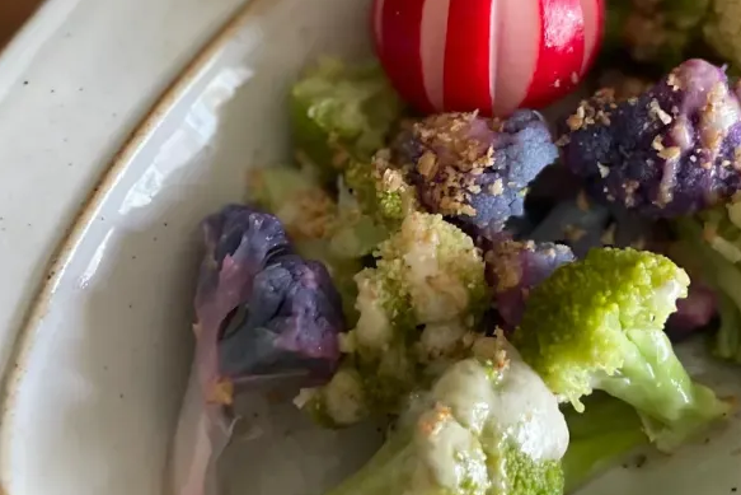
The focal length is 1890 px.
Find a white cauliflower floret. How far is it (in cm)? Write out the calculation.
Location: (406, 321)
Edge pixels: (341, 424), (459, 229)
Span in the image = √((459 - 341)² + (424 - 229)²) = 228 px
Real span ≈ 2.7 cm
Distance from the camera = focal length · real span / span in the image = 1890 · 2.7 / 228 = 22.4 cm
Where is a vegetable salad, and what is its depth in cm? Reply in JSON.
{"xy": [552, 197], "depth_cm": 24.0}
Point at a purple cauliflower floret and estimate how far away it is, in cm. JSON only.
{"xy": [231, 354], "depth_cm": 22.8}
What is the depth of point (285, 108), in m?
0.248
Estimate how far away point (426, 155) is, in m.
0.228
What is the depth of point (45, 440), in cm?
21.8
